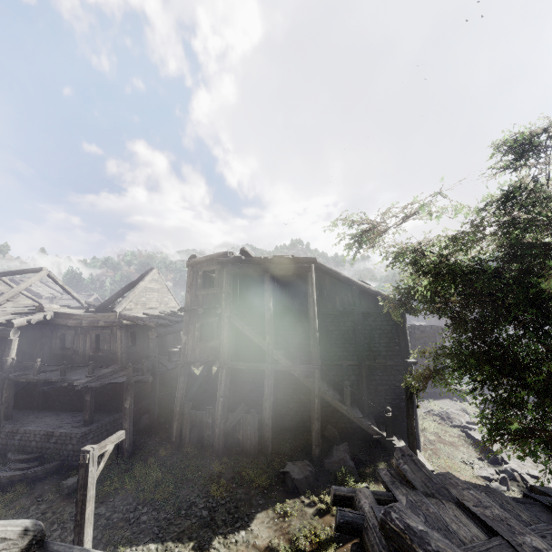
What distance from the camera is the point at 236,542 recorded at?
9650 mm

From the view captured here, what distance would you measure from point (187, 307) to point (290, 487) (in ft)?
31.6

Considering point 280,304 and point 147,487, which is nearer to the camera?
point 147,487

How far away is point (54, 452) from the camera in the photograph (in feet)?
43.3

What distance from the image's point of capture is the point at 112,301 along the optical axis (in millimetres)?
20260

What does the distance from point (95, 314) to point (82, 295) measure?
3560 centimetres

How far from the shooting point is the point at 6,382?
1497 cm

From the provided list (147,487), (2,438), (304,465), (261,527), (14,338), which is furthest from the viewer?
(14,338)

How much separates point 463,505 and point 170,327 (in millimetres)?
17223

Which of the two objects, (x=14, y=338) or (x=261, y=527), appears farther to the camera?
(x=14, y=338)

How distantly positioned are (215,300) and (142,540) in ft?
32.1

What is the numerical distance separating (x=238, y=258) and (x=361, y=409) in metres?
10.5

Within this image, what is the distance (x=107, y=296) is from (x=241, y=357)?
1749 inches

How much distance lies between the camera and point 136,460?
1347 centimetres

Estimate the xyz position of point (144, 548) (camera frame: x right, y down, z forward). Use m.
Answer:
(-4.31, 8.98, 9.39)

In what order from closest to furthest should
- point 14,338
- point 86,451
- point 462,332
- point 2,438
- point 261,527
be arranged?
point 86,451, point 462,332, point 261,527, point 2,438, point 14,338

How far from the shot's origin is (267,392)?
47.0ft

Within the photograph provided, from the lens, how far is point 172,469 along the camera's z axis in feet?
42.3

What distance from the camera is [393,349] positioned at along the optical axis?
16.2m

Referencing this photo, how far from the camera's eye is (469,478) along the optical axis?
1359 centimetres

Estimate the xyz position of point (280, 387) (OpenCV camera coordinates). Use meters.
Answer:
(0.28, 6.38, 16.45)

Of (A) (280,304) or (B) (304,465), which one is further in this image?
(A) (280,304)

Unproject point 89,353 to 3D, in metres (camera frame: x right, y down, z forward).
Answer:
(-10.97, 4.62, 16.95)
